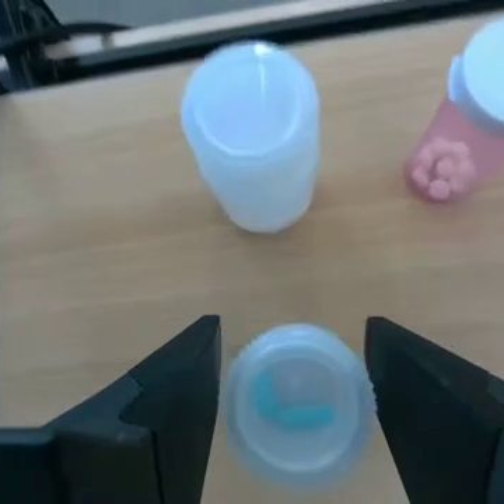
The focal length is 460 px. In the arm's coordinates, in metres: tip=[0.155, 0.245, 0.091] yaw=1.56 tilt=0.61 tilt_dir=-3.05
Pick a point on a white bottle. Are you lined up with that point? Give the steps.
White bottle: pixel (252, 133)
Going straight down, the gripper lands at: (295, 334)
Error right in the image: about -0.008 m
Error up in the image: about 0.043 m
Image right, in the arm's axes = (cos(yaw), sin(yaw)) = (cos(1.56), sin(1.56)) = (0.011, 1.000)
Image up, in the arm's axes = (-sin(yaw), cos(yaw)) = (-1.000, 0.011)
Move = error right * image right + error up * image up = -0.008 * (0.011, 1.000) + 0.043 * (-1.000, 0.011) = (-0.043, -0.008) m
Target = tip + move = (0.155, 0.245) + (-0.043, -0.008) = (0.112, 0.237) m
Distance to move = sqrt((-0.043)^2 + (-0.008)^2) = 0.044 m
Lined up (within 0.02 m)? 0.044 >= 0.02, so no
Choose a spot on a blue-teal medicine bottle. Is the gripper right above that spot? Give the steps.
Blue-teal medicine bottle: pixel (294, 403)
Going straight down, the gripper lands at: (295, 334)
Error right in the image: about 0.000 m
Error up in the image: about -0.015 m
Image right, in the arm's axes = (cos(yaw), sin(yaw)) = (cos(1.56), sin(1.56)) = (0.011, 1.000)
Image up, in the arm's axes = (-sin(yaw), cos(yaw)) = (-1.000, 0.011)
Move = error right * image right + error up * image up = 0.000 * (0.011, 1.000) + (-0.015) * (-1.000, 0.011) = (0.015, 0.000) m
Target = tip + move = (0.155, 0.245) + (0.015, 0.000) = (0.170, 0.245) m
Distance to move = sqrt(0.015^2 + 0.000^2) = 0.015 m
Lined up (within 0.02 m)? 0.015 < 0.02, so yes
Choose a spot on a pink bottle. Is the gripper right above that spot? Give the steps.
Pink bottle: pixel (494, 105)
Going straight down, the gripper lands at: (295, 334)
Error right in the image: about 0.043 m
Error up in the image: about 0.045 m
Image right, in the arm's axes = (cos(yaw), sin(yaw)) = (cos(1.56), sin(1.56)) = (0.011, 1.000)
Image up, in the arm's axes = (-sin(yaw), cos(yaw)) = (-1.000, 0.011)
Move = error right * image right + error up * image up = 0.043 * (0.011, 1.000) + 0.045 * (-1.000, 0.011) = (-0.045, 0.043) m
Target = tip + move = (0.155, 0.245) + (-0.045, 0.043) = (0.110, 0.288) m
Distance to move = sqrt((-0.045)^2 + 0.043^2) = 0.062 m
Lined up (within 0.02 m)? 0.062 >= 0.02, so no
